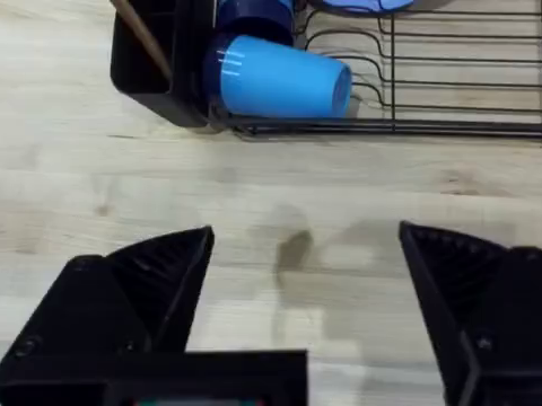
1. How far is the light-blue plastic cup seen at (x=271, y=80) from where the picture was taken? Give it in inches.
14.0in
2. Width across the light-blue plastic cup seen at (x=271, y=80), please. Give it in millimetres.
63mm
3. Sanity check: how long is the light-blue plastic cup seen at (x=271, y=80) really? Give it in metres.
0.132m
